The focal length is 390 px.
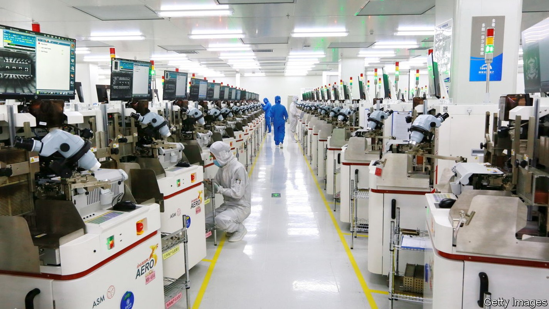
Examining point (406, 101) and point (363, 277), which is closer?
point (363, 277)

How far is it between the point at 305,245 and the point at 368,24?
541 cm

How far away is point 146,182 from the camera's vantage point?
11.7ft

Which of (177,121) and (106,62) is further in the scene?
(106,62)

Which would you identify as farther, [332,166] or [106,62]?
[106,62]

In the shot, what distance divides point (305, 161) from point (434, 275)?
9705 mm

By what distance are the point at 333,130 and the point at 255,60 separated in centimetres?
1008

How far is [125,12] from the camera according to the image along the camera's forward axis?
727 centimetres

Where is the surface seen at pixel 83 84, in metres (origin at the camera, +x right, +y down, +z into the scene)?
(-7.50, -2.76, 15.17)

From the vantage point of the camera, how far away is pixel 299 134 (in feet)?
58.1

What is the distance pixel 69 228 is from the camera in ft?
7.66

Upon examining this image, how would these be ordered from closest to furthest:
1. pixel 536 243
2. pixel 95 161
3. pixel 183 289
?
1. pixel 536 243
2. pixel 95 161
3. pixel 183 289

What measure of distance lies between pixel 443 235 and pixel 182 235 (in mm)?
2337

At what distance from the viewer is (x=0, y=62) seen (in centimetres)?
216

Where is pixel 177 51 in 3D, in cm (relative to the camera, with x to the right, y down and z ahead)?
(-317, -339, 1265)

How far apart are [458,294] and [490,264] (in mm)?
262

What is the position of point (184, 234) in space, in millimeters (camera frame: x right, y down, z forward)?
(-856, 759, 3650)

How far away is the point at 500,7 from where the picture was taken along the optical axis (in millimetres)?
4539

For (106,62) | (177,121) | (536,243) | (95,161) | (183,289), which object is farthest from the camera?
(106,62)

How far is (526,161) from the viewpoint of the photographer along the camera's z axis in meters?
2.13

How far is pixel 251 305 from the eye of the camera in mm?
3707

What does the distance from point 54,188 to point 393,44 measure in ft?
35.3

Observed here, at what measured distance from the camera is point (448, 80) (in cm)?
499
